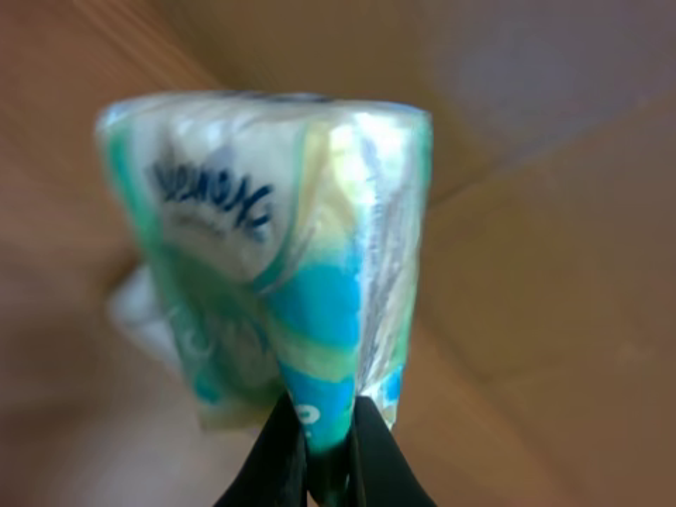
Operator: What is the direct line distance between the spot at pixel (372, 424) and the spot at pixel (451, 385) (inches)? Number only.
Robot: 10.6
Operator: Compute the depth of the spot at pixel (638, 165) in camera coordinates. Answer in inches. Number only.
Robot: 8.7
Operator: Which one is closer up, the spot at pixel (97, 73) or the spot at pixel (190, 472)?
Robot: spot at pixel (190, 472)
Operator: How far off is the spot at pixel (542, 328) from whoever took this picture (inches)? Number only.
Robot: 12.5
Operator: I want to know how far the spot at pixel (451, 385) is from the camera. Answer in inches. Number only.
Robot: 12.9
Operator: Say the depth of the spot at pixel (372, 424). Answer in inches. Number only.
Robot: 3.0
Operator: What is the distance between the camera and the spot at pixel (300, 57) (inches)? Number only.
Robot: 11.1
